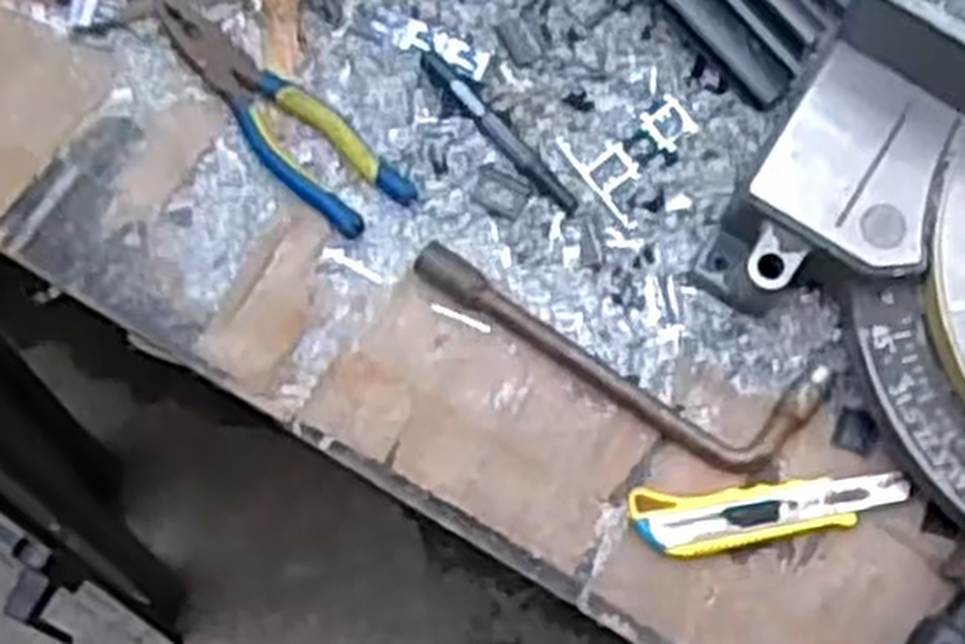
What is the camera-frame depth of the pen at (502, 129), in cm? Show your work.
Opposite edges: (421, 52), (575, 214)
Actual size parallel to the image plane ≈ 13.9 cm
Size in the image = √((575 - 421)² + (214 - 52)²) = 224 px
Focal length ≈ 1230 px
Distance from the camera = focal length · actual size / size in the image = 1230 · 13.9 / 224 = 76.3 cm
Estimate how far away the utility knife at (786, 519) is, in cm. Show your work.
Opposite edges: (627, 516), (910, 497)
Actual size parallel to the image plane ≈ 17.1 cm
Size in the image = √((910 - 627)² + (516 - 497)²) = 284 px
Distance from the camera = focal length · actual size / size in the image = 1230 · 17.1 / 284 = 74.1 cm
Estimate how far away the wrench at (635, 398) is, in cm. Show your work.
Opposite edges: (413, 267), (825, 399)
Actual size parallel to the image plane ≈ 26.5 cm
Size in the image = √((825 - 413)² + (399 - 267)²) = 433 px
Distance from the camera = focal length · actual size / size in the image = 1230 · 26.5 / 433 = 75.3 cm
